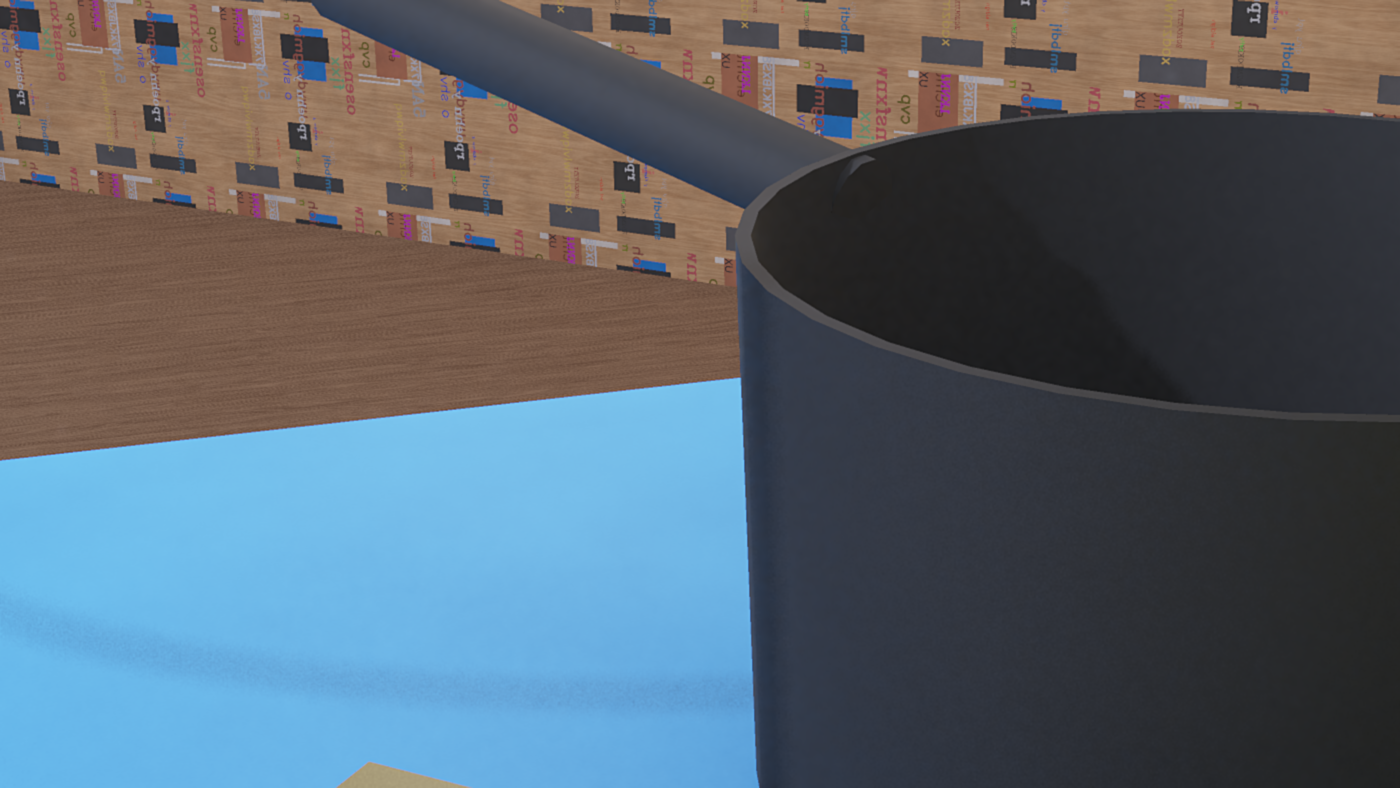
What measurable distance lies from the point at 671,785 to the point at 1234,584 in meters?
0.15

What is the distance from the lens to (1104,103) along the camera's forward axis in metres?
2.80

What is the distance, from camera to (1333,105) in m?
2.66

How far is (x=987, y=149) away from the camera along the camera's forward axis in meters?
0.50

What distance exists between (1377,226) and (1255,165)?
0.100ft

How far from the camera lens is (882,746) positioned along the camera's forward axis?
38.6 centimetres

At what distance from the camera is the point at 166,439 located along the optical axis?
262.8 centimetres

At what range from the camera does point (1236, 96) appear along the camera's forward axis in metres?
2.71

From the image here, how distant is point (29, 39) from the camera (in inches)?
143.47

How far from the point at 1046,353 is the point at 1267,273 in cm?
5.4

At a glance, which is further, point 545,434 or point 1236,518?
point 545,434

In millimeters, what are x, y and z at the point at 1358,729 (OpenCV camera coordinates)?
(101, 52, 344)

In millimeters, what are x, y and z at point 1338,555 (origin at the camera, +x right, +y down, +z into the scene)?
(95, 24, 333)

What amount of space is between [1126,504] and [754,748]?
0.499ft

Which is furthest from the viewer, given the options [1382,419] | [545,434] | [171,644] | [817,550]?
[545,434]

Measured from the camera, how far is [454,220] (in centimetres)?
334.5

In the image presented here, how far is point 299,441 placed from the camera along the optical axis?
0.64m

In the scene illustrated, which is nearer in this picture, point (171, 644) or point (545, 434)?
point (171, 644)

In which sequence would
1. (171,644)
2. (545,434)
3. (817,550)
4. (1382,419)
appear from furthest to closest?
(545,434), (171,644), (817,550), (1382,419)

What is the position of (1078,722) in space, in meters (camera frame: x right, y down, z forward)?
(0.061, 0.053, 0.357)

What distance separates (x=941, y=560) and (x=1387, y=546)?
70 mm

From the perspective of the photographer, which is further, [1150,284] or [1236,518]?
[1150,284]

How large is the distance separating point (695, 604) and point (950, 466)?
0.620 feet
